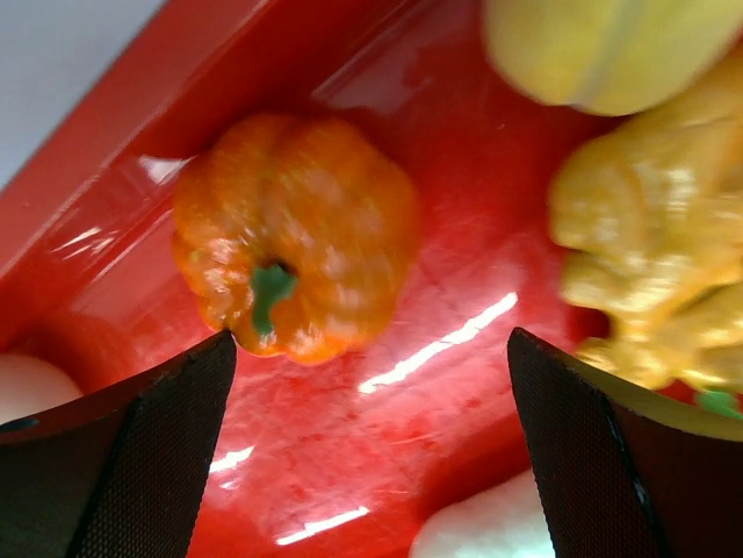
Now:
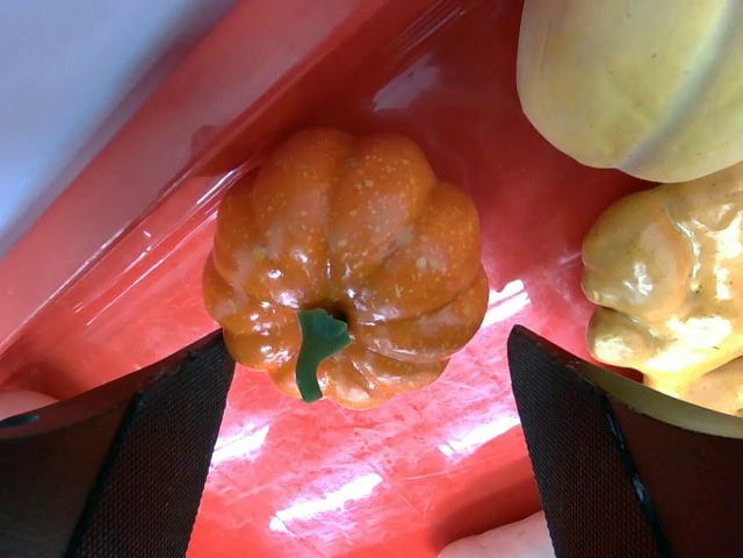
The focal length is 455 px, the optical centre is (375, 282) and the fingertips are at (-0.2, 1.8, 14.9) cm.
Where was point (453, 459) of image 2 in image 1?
[439, 421]
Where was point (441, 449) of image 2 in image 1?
[427, 410]
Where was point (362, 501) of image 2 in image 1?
[352, 469]
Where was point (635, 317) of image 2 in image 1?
[600, 257]
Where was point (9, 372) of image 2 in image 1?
[8, 339]
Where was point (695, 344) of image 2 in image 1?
[658, 280]
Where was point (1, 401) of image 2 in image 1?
[4, 367]
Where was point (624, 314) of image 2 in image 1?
[590, 254]
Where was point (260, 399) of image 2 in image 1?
[251, 361]
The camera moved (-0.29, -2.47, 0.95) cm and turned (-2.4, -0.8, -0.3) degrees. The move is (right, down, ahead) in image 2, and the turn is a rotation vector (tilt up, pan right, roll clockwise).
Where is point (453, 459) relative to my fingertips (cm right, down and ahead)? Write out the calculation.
In image 1: (439, 421)
Lens distortion: small
Without the rotation = (439, 421) rotated by (2.4, 0.8, 0.3) degrees = (444, 401)
Parallax in y = 401 - 459 = -58 px
Pixels from centre = 401 - 282 = 119 px
Depth = (focal length · move down - pixels from centre · move ahead) / parallax = (455 · (-2.47) - 119 · 0.95) / (-58) = (-1123.85 - 113.05) / (-58) = -1236.9 / (-58) = 21.3 cm
Right of the camera = (x - centre x) · depth / focal length = (453 - 375) · 21.3 / 455 = 3.7 cm
Down from the camera = (y - centre y) · depth / focal length = (459 - 282) · 21.3 / 455 = 8.3 cm
Offset = (right, down, depth) - fingertips = (3.7, 8.3, 21.3) - (-0.2, 1.8, 14.9) = (3.9, 6.5, 6.4) cm
Would closing now pinch that exact spot? no
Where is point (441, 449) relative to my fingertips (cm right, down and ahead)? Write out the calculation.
In image 1: (427, 410)
Lens distortion: small
Without the rotation = (427, 410) rotated by (2.4, 0.8, 0.3) degrees = (432, 390)
Parallax in y = 390 - 449 = -59 px
Pixels from centre = 390 - 282 = 108 px
Depth = (focal length · move down - pixels from centre · move ahead) / parallax = (455 · (-2.47) - 108 · 0.95) / (-59) = (-1123.85 - 102.6) / (-59) = -1226.45 / (-59) = 20.8 cm
Right of the camera = (x - centre x) · depth / focal length = (441 - 375) · 20.8 / 455 = 3.0 cm
Down from the camera = (y - centre y) · depth / focal length = (449 - 282) · 20.8 / 455 = 7.6 cm
Offset = (right, down, depth) - fingertips = (3.0, 7.6, 20.8) - (-0.2, 1.8, 14.9) = (3.2, 5.8, 5.9) cm
Would closing now pinch that exact spot? no
